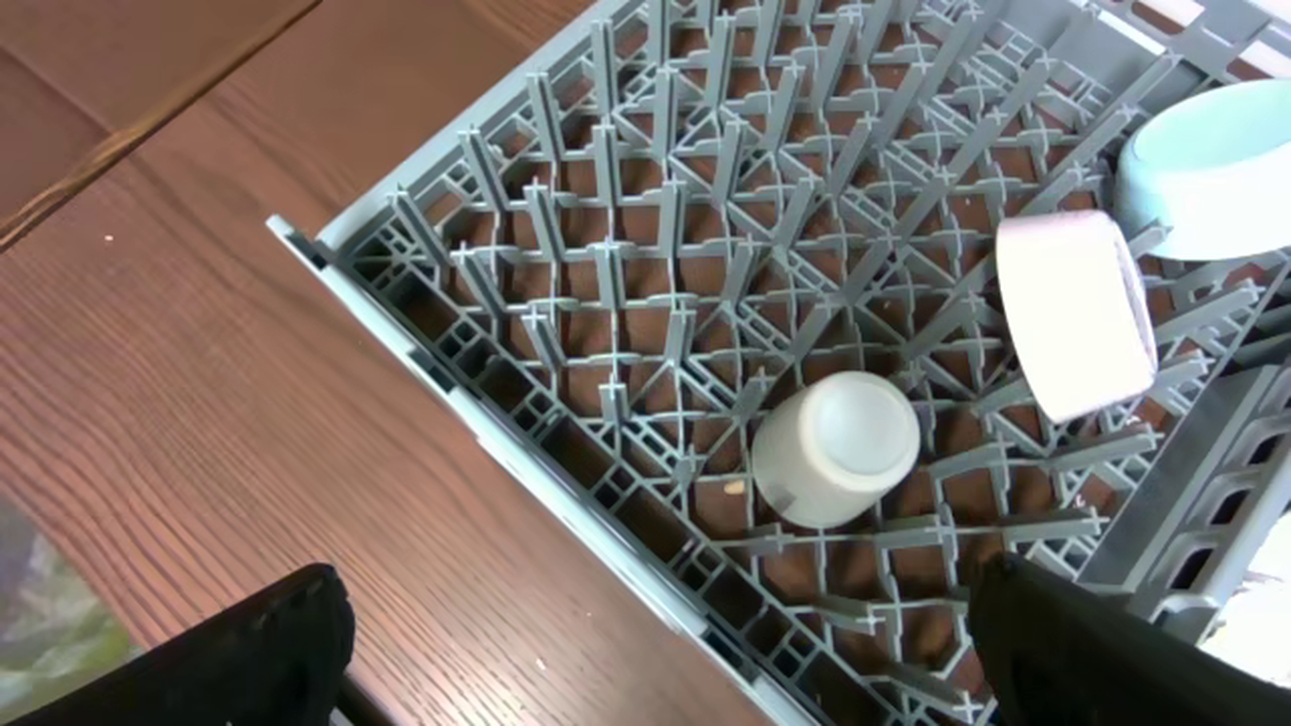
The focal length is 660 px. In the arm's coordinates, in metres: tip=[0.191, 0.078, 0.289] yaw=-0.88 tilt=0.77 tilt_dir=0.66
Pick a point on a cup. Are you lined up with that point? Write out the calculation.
Cup: at (836, 442)
Going straight down, the gripper lands at: (634, 582)
Error right in the image: about 0.090 m
Error up in the image: about 0.060 m
Image right, in the arm's axes = (cos(yaw), sin(yaw)) = (cos(-0.88), sin(-0.88)) = (0.637, -0.771)
Image up, in the arm's axes = (-sin(yaw), cos(yaw)) = (0.771, 0.637)
Move = error right * image right + error up * image up = 0.090 * (0.637, -0.771) + 0.060 * (0.771, 0.637) = (0.104, -0.031) m
Target = tip + move = (0.191, 0.078) + (0.104, -0.031) = (0.295, 0.047) m
Length of the move = sqrt(0.104^2 + (-0.031)^2) = 0.109 m
Lined up (within 0.02 m)? 0.109 >= 0.02, so no
